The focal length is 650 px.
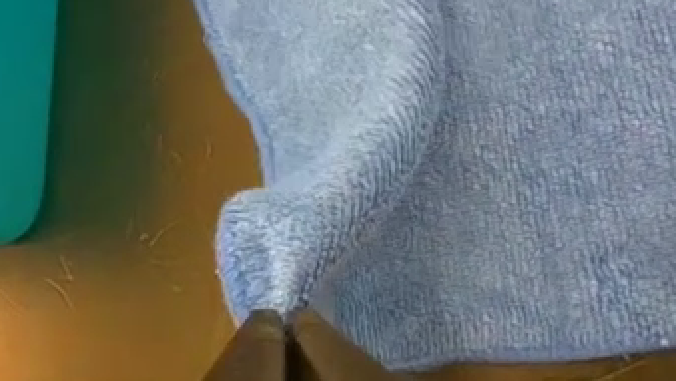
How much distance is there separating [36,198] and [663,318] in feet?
0.667

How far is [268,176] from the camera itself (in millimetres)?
185

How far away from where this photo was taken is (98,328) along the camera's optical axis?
213 mm

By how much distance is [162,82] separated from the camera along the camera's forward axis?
0.227 meters

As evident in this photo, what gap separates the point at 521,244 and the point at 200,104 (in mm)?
115

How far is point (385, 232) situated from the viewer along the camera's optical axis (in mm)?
171

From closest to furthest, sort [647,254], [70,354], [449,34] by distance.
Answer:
[647,254], [449,34], [70,354]

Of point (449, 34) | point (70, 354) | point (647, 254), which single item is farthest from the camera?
point (70, 354)

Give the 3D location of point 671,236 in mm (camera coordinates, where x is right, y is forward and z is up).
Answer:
(71, 153, -10)

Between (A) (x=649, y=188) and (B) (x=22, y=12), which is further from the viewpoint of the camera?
(B) (x=22, y=12)

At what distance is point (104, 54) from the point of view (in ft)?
0.787

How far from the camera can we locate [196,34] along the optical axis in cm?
22.6

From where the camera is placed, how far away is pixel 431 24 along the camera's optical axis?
0.175 metres

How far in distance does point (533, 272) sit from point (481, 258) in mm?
12

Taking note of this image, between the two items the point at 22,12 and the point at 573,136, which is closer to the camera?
the point at 573,136

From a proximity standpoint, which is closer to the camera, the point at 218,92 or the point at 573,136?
the point at 573,136

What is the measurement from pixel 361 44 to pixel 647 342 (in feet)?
0.323

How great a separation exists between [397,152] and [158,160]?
97mm

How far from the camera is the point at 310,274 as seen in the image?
0.131 m

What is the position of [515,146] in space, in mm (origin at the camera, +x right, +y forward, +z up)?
(42, 167, 10)

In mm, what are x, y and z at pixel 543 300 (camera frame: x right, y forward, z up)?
(47, 158, -26)

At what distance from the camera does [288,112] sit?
18.6 centimetres

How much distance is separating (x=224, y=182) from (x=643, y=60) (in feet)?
0.389
